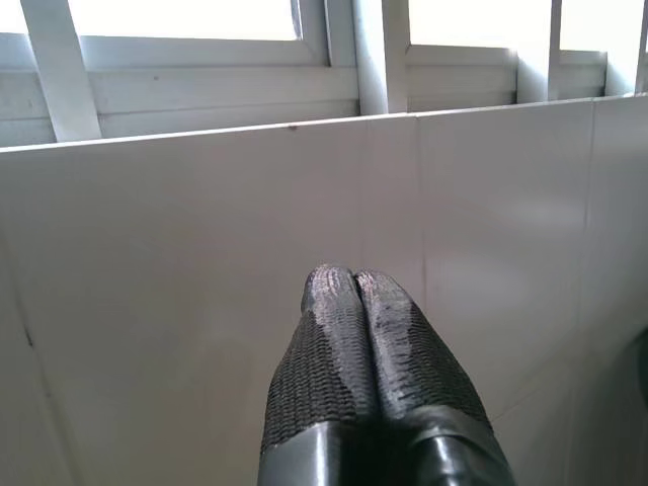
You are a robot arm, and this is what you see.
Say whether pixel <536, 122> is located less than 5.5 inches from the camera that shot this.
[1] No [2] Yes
1
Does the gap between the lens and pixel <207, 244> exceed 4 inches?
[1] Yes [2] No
1
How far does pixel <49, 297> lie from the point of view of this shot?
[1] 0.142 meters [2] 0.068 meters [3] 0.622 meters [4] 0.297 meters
1
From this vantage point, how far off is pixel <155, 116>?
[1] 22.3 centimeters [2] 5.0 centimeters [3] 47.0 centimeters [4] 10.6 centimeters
1
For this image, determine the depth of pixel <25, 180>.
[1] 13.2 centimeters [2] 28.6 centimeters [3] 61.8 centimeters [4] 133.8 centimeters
1
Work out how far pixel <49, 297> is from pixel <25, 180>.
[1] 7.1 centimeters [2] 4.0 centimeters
2
